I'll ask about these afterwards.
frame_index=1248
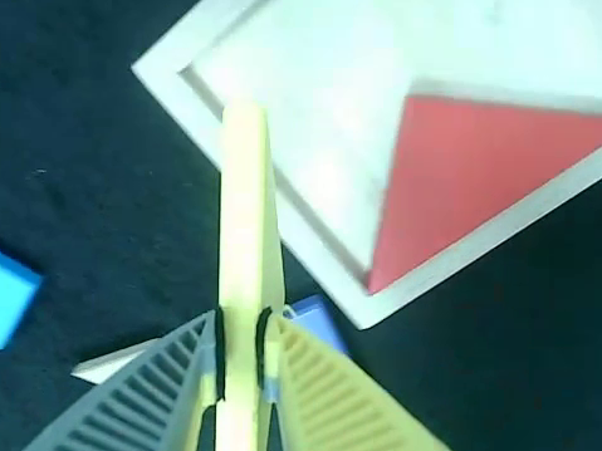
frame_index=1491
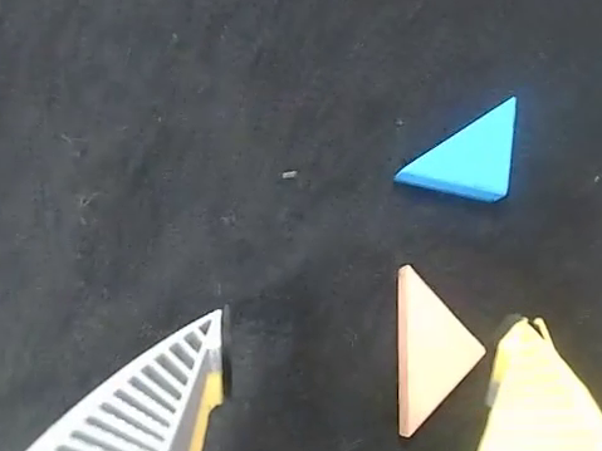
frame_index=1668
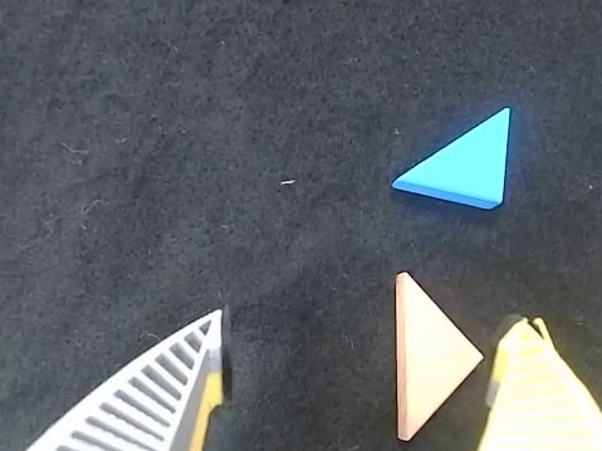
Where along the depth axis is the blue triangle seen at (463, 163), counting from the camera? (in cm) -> roughly 18.4 cm
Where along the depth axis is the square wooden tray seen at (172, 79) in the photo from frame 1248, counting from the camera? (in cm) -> roughly 17.5 cm
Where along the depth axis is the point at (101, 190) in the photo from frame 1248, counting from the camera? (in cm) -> roughly 18.7 cm
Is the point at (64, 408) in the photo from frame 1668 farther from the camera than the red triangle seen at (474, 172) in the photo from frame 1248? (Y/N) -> N
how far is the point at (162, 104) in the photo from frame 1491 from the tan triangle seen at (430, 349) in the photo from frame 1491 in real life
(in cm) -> roughly 10.8 cm
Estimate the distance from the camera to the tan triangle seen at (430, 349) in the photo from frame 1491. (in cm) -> roughly 16.7 cm
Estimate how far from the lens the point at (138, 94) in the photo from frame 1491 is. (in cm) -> roughly 17.3 cm
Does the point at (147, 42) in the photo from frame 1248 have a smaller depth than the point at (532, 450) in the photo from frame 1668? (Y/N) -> N
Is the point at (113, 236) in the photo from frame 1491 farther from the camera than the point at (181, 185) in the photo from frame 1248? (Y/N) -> N
